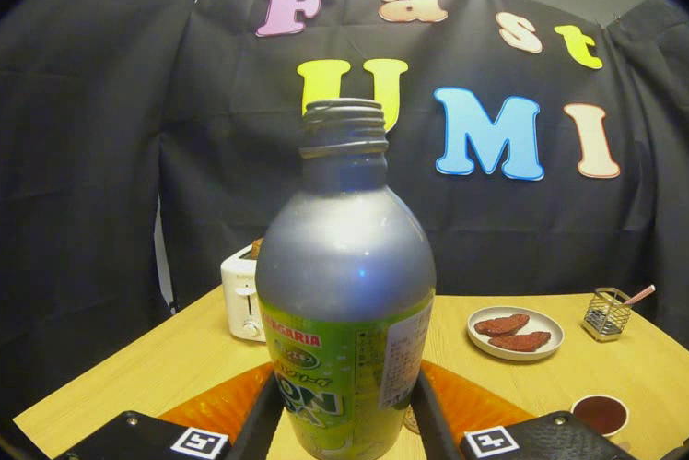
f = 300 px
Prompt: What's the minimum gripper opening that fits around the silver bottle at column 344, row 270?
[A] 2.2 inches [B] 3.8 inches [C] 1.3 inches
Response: A

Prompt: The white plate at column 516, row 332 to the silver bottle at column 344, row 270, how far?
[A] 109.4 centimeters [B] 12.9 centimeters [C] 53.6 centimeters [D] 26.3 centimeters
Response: C

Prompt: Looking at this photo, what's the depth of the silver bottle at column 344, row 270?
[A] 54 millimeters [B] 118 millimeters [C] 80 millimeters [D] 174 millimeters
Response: C

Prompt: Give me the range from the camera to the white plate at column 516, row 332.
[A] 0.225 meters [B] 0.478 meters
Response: B

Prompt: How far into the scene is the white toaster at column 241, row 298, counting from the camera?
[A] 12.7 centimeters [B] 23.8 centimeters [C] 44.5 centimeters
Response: C

